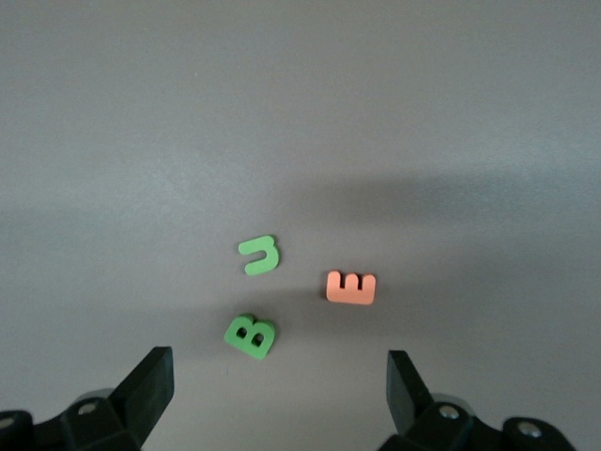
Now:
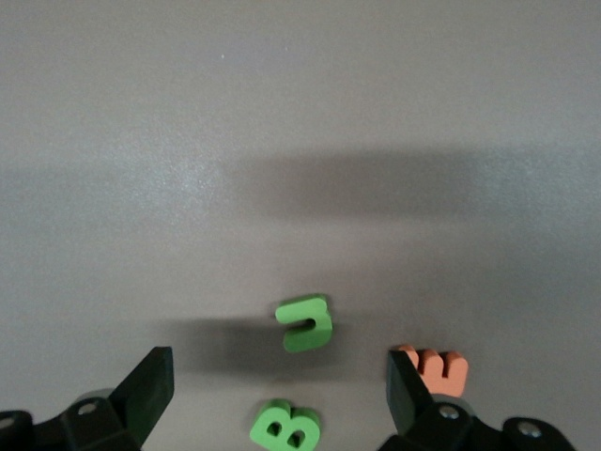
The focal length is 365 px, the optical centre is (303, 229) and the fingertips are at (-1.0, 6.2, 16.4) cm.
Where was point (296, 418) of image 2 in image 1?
[256, 324]
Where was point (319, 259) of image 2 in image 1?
[268, 209]
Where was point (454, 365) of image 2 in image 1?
[365, 280]
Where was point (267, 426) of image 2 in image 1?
[236, 330]
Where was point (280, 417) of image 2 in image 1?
[245, 324]
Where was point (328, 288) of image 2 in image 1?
[275, 229]
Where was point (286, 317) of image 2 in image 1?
[246, 250]
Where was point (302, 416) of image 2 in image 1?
[261, 323]
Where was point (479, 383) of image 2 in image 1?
[387, 296]
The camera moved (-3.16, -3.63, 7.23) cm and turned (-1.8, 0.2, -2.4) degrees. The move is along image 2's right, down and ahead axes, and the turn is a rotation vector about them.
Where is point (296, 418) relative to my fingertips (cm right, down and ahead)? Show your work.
In image 1: (256, 324)
Lens distortion: small
With the camera's turn undone = (256, 324) rotated by (1.8, -0.2, 2.4) degrees = (251, 310)
Disparity in y = 310 − 418 = -108 px
Pixels from centre = 310 − 229 = 81 px
Depth = (focal length × move down − pixels from centre × move ahead) ÷ disparity = (365 × (-3.63) − 81 × 7.23) ÷ (-108) = (-1324.95 − 585.63) ÷ (-108) = -1910.58 ÷ (-108) = 17.7 cm
Right of the camera = (x − centre x) × depth ÷ focal length = (296 − 303) × 17.7 ÷ 365 = -0.3 cm
Down from the camera = (y − centre y) × depth ÷ focal length = (418 − 229) × 17.7 ÷ 365 = 9.2 cm
From the fingertips = (right, down, depth) − fingertips = (-0.3, 9.2, 17.7) − (-1.0, 6.2, 16.4) = (0.7, 3.0, 1.3) cm
Between the fingers? no
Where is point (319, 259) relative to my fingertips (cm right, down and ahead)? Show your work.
In image 1: (268, 209)
Lens distortion: small
With the camera's turn undone = (268, 209) rotated by (1.8, -0.2, 2.4) degrees = (268, 196)
Disparity in y = 196 − 259 = -63 px
Pixels from centre = 196 − 229 = -33 px
Depth = (focal length × move down − pixels from centre × move ahead) ÷ disparity = (365 × (-3.63) − (-33) × 7.23) ÷ (-63) = (-1324.95 − (-238.59)) ÷ (-63) = -1086.36 ÷ (-63) = 17.2 cm
Right of the camera = (x − centre x) × depth ÷ focal length = (319 − 303) × 17.2 ÷ 365 = 0.8 cm
Down from the camera = (y − centre y) × depth ÷ focal length = (259 − 229) × 17.2 ÷ 365 = 1.4 cm
From the fingertips = (right, down, depth) − fingertips = (0.8, 1.4, 17.2) − (-1.0, 6.2, 16.4) = (1.8, -4.8, 0.8) cm
Between the fingers? no
